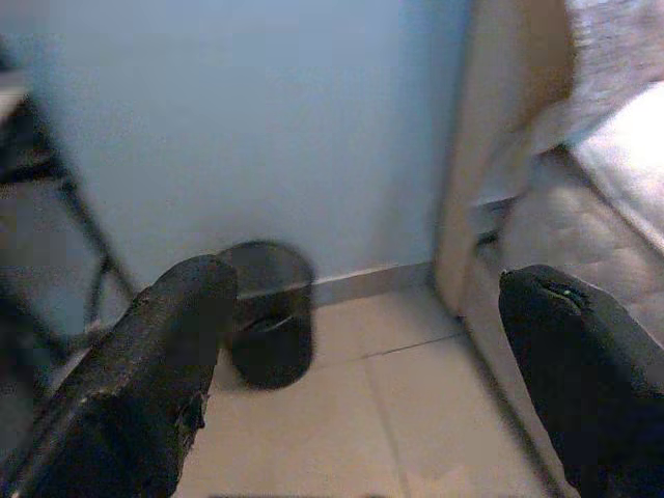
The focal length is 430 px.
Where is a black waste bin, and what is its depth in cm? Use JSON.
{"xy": [271, 341], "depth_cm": 86.5}
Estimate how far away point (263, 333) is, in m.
0.84
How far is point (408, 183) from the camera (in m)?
0.95
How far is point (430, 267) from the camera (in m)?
1.12
